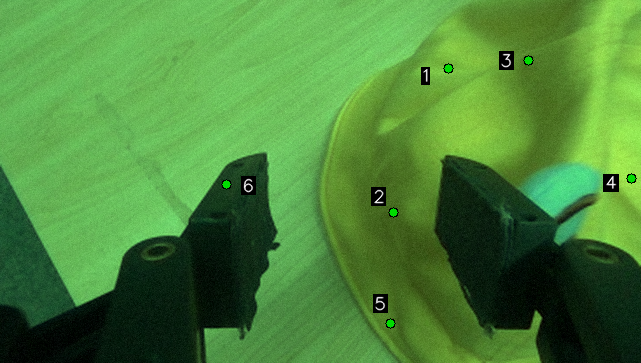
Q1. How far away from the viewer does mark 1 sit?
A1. Its depth is about 17.3 centimetres.

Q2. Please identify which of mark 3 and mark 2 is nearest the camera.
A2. Mark 3, I think.

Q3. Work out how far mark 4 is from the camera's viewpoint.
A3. It's roughly 14.0 centimetres from the lens.

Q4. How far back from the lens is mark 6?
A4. Close to 9.0 centimetres.

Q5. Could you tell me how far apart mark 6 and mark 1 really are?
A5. The distance is about 12.8 centimetres.

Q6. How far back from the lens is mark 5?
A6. It's roughly 20.3 centimetres from the lens.

